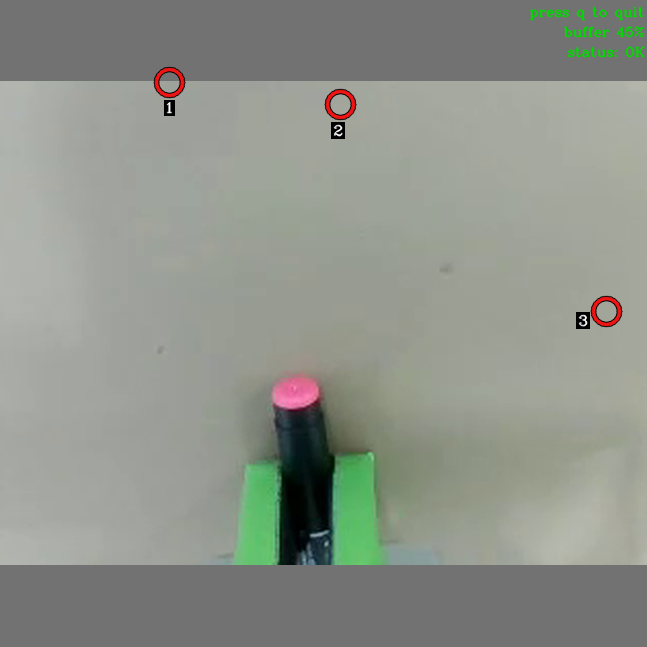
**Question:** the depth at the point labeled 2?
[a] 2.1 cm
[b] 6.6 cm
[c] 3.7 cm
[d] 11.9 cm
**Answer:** d

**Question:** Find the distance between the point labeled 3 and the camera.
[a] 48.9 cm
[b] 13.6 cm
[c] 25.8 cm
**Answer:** b

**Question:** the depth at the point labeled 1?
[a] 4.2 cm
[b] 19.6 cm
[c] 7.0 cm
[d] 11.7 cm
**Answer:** d

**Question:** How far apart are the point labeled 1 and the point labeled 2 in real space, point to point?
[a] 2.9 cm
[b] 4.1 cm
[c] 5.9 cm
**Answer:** a

